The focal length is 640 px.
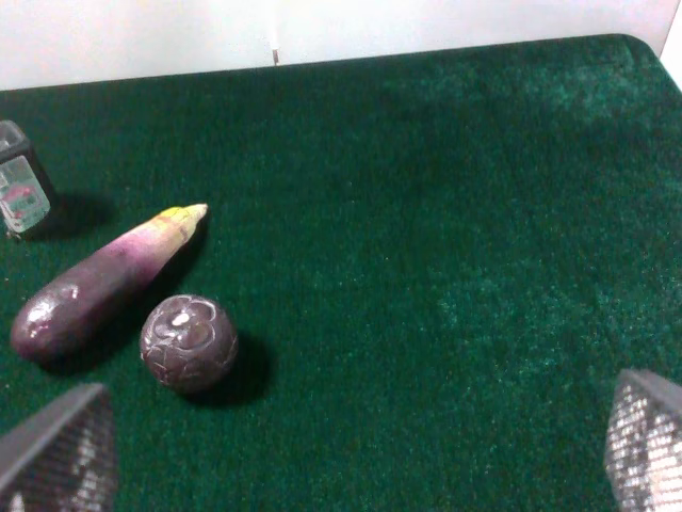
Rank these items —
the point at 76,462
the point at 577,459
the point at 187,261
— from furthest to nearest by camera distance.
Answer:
the point at 187,261 > the point at 577,459 > the point at 76,462

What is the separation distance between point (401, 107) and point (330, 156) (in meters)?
0.091

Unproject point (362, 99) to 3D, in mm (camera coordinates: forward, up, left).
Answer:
(606, 151, -23)

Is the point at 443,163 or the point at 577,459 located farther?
the point at 443,163

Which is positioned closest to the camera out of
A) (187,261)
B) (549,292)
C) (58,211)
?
(549,292)

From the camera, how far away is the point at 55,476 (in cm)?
9.0

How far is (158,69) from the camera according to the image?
0.652 meters

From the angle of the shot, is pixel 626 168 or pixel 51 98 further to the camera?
pixel 51 98

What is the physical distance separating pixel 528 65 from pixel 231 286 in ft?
1.203

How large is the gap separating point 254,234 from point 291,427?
16.7 centimetres

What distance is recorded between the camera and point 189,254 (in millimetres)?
491

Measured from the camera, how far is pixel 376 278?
46.5 centimetres

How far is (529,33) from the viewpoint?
2.128 feet

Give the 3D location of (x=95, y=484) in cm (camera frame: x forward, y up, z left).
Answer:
(10.0, -3.5, 3.8)

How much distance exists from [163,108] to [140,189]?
11.1cm

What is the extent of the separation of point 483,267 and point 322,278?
0.117 metres

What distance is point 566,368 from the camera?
41.0 centimetres

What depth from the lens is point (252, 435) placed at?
0.393 m

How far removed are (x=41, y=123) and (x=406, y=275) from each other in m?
0.384

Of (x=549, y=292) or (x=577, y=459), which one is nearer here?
(x=577, y=459)

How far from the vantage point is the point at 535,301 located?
0.445 metres

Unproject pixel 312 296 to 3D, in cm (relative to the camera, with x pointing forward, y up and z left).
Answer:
(45.9, -2.6, 1.8)

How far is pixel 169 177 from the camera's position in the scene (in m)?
0.549
